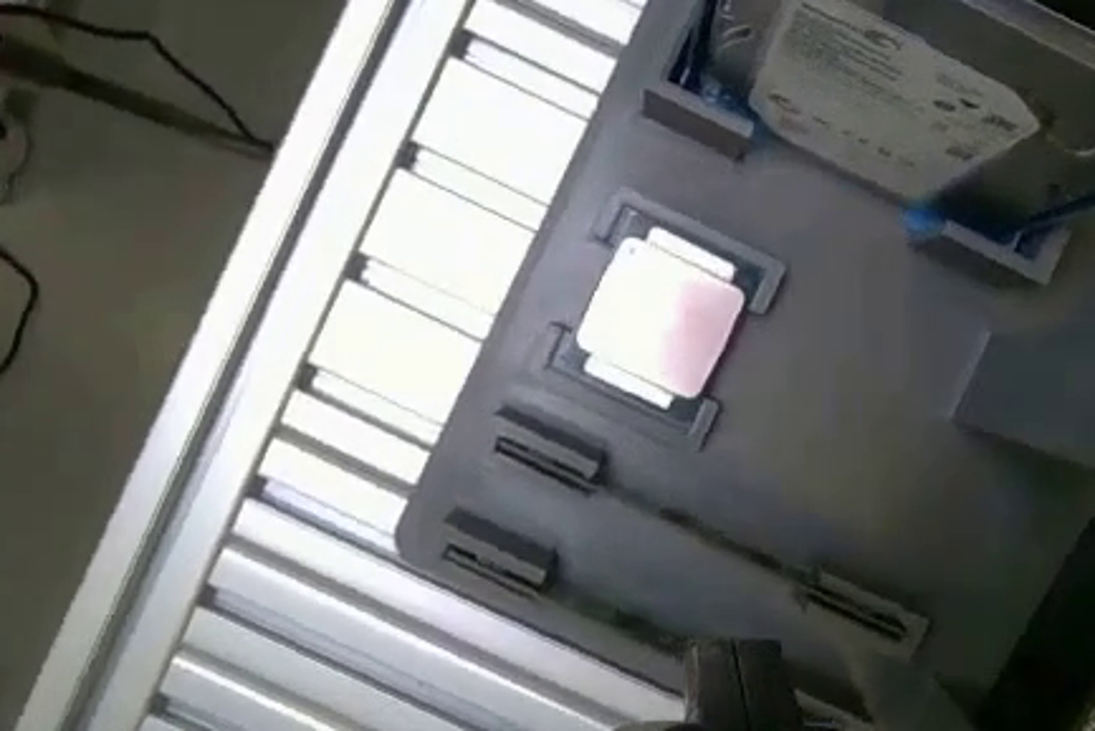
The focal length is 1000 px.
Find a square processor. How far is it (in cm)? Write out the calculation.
Pixel: (668, 302)
Opposite edges: (633, 376), (694, 248)
Span in pixels = sqrt((694 - 633)^2 + (376 - 248)^2) = 142 px
Actual span: about 4.3 cm
Depth = focal length * actual span / span in pixels = 1000 * 4.3 / 142 = 30.3 cm
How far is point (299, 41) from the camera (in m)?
1.15
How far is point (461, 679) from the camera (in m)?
0.33
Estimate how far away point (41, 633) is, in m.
1.20
